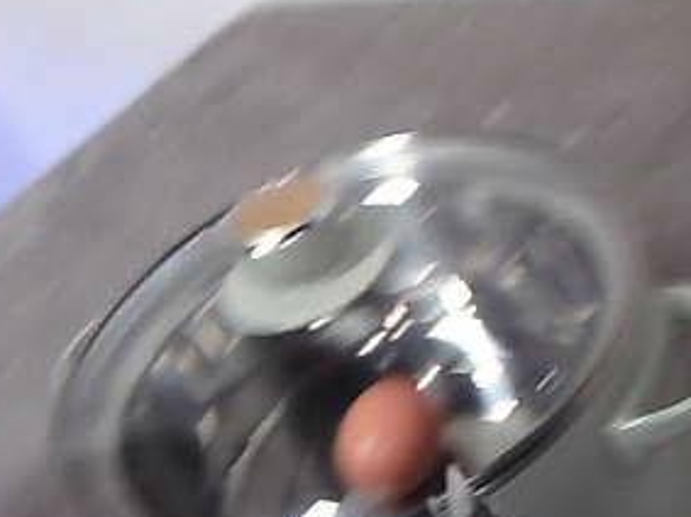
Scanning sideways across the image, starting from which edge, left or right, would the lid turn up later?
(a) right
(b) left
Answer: (b)
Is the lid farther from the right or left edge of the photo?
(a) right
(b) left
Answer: (b)
